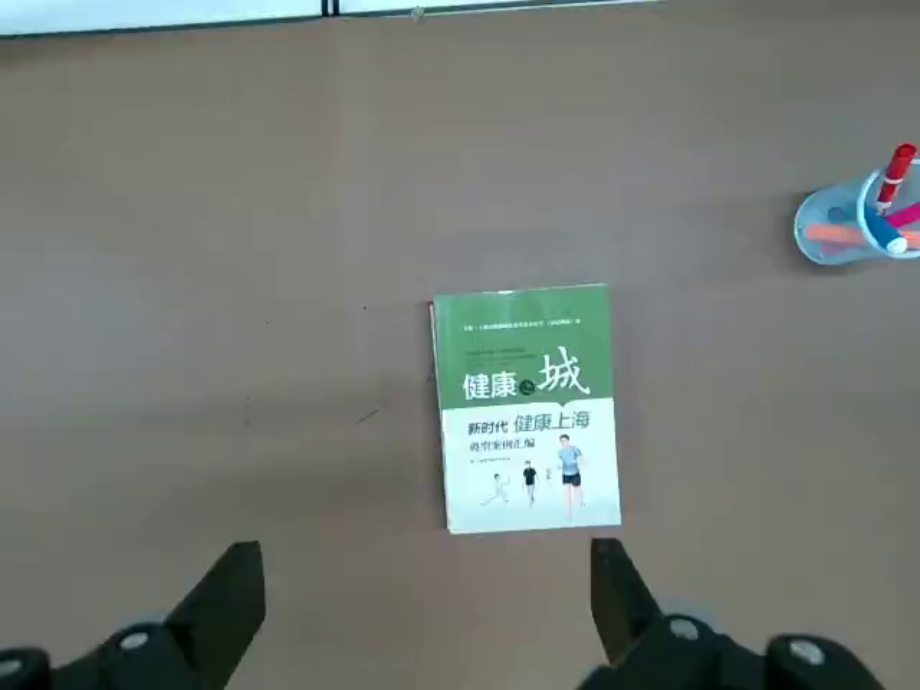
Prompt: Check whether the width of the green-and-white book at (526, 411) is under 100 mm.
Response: no

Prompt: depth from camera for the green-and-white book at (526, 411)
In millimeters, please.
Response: Estimated at 555 mm.

